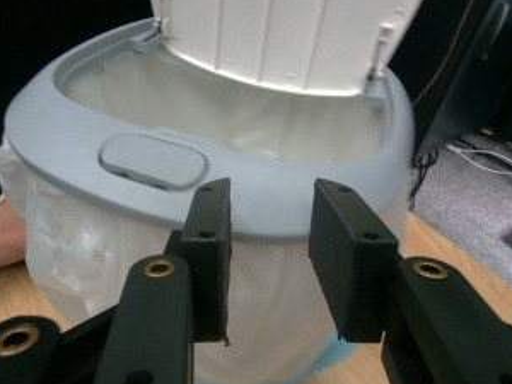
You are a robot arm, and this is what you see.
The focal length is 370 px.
What length does the flat grey button at (151, 161) have in inches? Digits only. 1.6
For this image, determine the depth of the thin white bag at (132, 246). (Unit: inches) Digits only. 5.6
How far are the flat grey button at (151, 161) and the thin white bag at (132, 246) from each other in inches? Digits only. 1.3
Depth reading at the flat grey button at (151, 161) in inches? Digits only. 5.3
